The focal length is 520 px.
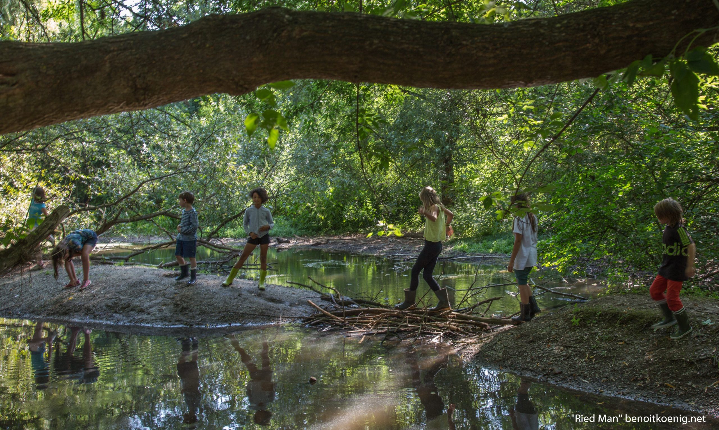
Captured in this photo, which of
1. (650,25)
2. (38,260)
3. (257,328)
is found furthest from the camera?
(38,260)

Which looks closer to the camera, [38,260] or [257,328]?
[257,328]

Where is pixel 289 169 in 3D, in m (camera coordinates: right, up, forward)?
(-2.97, 1.96, 22.31)

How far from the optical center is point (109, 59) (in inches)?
100

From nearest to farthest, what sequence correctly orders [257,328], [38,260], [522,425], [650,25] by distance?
[650,25]
[522,425]
[257,328]
[38,260]

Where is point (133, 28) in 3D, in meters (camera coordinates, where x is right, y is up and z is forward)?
(-3.19, 2.63, 7.36)

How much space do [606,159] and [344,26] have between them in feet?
20.5

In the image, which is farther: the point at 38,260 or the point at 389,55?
the point at 38,260

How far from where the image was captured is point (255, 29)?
8.60ft

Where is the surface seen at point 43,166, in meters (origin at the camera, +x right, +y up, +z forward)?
(-7.47, 1.15, 12.34)

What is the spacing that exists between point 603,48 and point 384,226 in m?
2.04

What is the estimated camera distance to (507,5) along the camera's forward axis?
17.0ft

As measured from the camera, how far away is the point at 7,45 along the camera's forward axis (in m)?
2.47

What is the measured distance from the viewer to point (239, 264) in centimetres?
980

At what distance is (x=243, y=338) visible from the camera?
8141 millimetres

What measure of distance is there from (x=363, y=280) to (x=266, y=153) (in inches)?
302

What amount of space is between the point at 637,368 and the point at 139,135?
9082mm

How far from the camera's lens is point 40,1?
8359 millimetres

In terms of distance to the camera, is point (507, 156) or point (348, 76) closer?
point (348, 76)

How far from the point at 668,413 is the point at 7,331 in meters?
9.86

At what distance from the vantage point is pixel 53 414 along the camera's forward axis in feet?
16.8

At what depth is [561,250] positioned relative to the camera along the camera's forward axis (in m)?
7.34

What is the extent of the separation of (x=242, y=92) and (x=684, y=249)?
15.7 feet
